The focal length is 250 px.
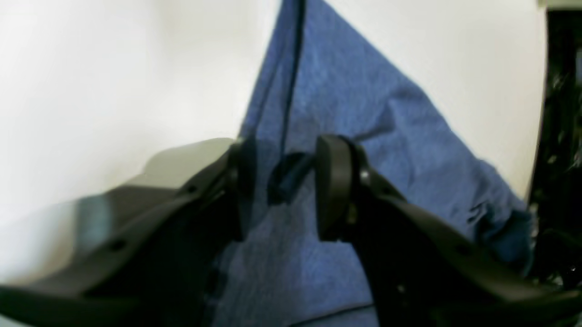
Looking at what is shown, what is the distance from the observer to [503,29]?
1.183ft

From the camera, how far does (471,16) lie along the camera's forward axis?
0.287m

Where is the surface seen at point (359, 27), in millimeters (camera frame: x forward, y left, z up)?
(173, -45, 98)

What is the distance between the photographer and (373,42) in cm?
18.3

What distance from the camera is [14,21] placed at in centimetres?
7.7

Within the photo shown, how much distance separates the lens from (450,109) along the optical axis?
0.905 feet

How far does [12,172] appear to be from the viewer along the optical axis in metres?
0.080

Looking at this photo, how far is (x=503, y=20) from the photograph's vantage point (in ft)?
1.167

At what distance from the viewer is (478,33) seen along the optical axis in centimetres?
30.4

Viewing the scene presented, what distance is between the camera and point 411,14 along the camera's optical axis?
8.28 inches
